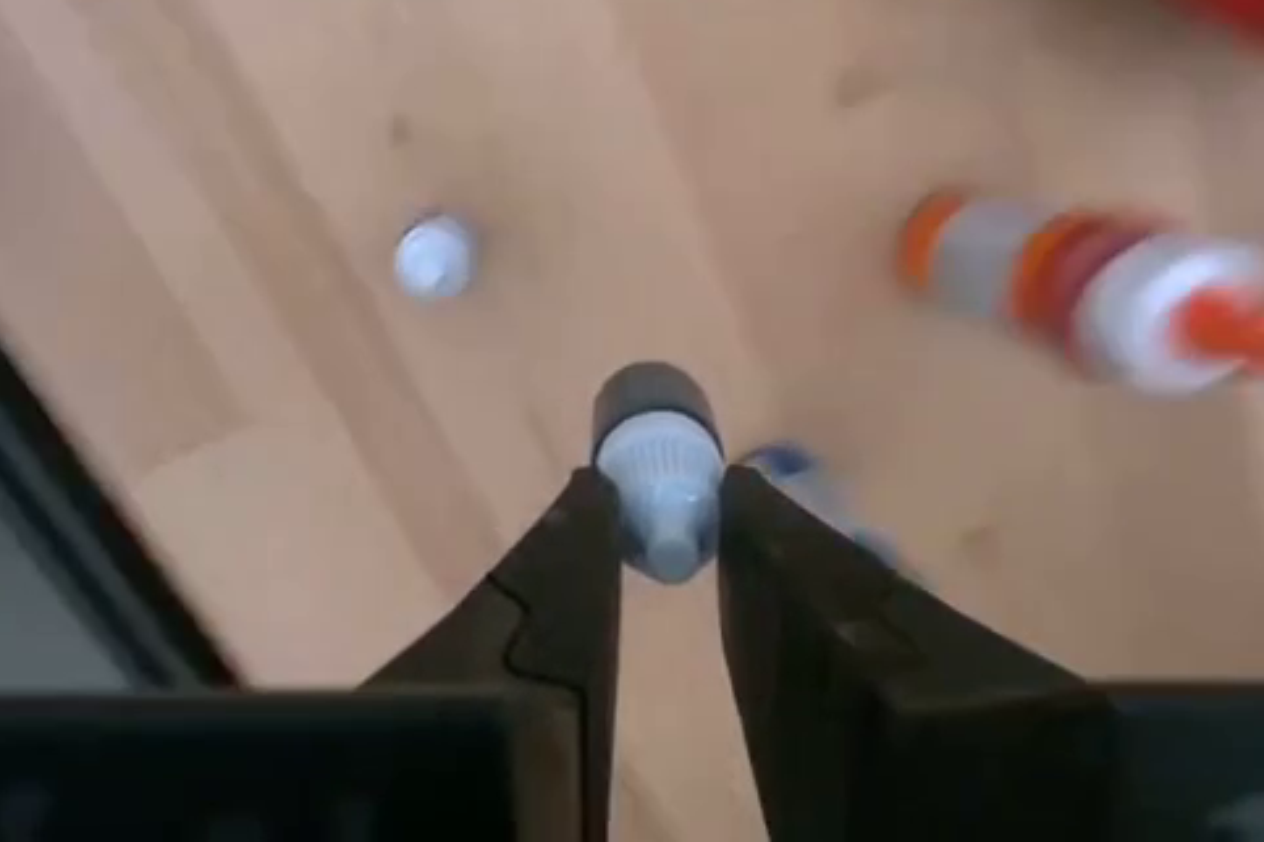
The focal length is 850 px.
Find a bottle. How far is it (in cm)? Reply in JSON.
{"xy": [1160, 305], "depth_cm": 15.6}
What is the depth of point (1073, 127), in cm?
23.9
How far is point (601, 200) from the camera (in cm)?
23.3
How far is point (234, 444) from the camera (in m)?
0.244
